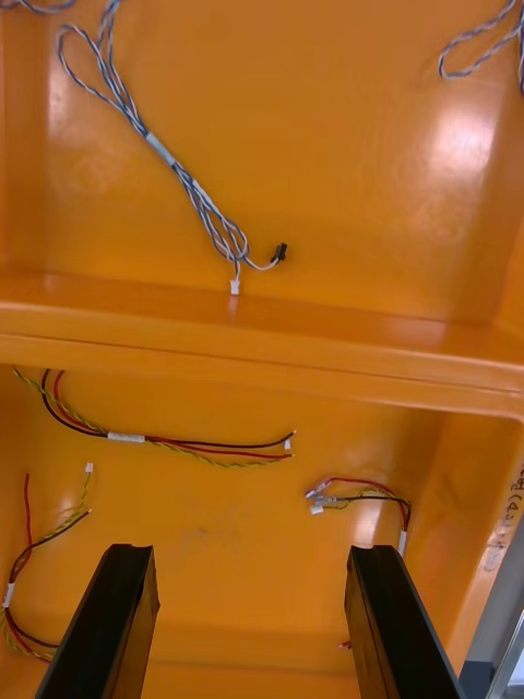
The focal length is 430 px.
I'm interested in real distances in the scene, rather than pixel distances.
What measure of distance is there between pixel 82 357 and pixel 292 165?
6.02 inches

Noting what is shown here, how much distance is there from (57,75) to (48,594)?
34.8 cm

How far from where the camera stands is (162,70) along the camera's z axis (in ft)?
0.73

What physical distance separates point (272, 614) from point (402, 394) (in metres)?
0.23

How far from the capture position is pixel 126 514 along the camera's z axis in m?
0.30

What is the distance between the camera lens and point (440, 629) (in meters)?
0.29

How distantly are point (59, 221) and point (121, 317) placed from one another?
8.9 cm

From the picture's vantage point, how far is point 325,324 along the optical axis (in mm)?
234

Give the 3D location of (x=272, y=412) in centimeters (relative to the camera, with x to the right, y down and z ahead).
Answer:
(1.3, 4.2, 28.7)

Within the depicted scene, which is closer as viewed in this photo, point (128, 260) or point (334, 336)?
point (334, 336)

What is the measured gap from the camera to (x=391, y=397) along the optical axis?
21.7 centimetres

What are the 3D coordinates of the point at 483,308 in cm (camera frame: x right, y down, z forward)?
(14.6, -2.6, 27.2)

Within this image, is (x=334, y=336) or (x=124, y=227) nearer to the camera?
(x=334, y=336)

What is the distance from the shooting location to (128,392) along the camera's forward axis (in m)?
0.28

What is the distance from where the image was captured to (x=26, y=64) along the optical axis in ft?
0.72

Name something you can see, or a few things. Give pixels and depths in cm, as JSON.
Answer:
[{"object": "yellow bin", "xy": [219, 513], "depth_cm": 30.8}]

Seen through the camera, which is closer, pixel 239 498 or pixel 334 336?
pixel 334 336

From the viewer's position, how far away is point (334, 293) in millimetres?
264
